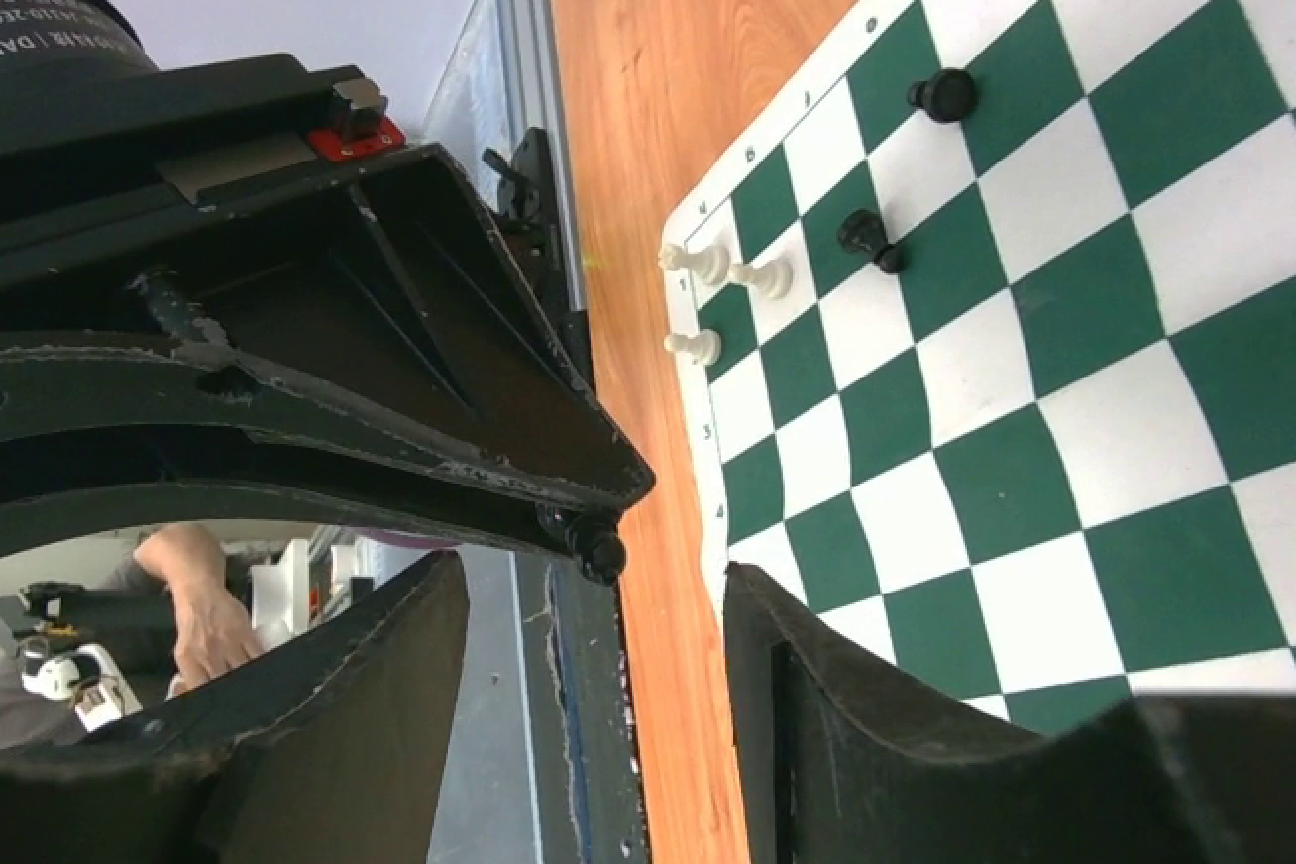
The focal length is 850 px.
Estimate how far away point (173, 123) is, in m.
0.136
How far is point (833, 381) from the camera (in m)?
0.307
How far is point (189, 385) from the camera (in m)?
0.129
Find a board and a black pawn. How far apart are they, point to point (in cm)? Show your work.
Board: pixel (1086, 450), depth ≈ 22.1 cm
Black pawn: pixel (864, 238), depth ≈ 28.3 cm
Offset in the image plane ≈ 8.3 cm
Depth offset = 28.3 - 22.1 = 6.2 cm
Total distance = √(offset in the image plane² + depth offset²) = √(8.3² + 6.2²) = 10.4 cm
